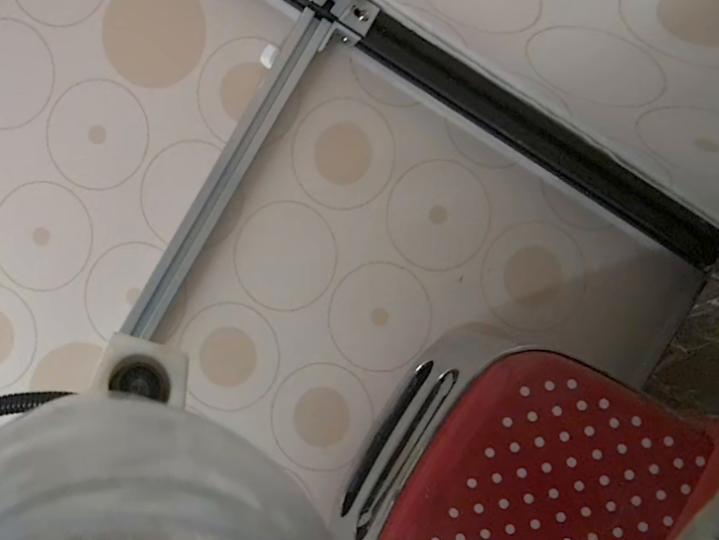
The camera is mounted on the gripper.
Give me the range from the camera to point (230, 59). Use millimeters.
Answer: 671 mm
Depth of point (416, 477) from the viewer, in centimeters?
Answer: 53.8 cm
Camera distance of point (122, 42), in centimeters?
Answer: 63.7 cm
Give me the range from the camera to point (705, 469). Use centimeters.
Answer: 56.8 cm
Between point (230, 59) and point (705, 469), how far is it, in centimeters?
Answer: 49.1 cm
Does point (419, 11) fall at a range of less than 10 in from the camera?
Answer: nope
